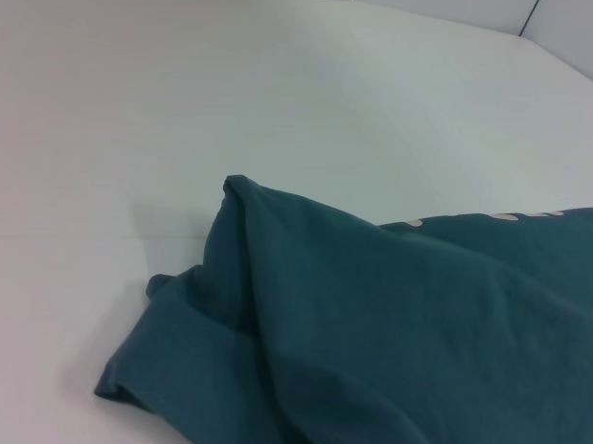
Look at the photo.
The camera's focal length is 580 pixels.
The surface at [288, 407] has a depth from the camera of 26.3 cm.
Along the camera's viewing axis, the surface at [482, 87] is 77.5 cm out.
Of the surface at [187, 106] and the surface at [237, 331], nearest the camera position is the surface at [237, 331].
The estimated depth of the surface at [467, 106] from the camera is 69.6 cm.
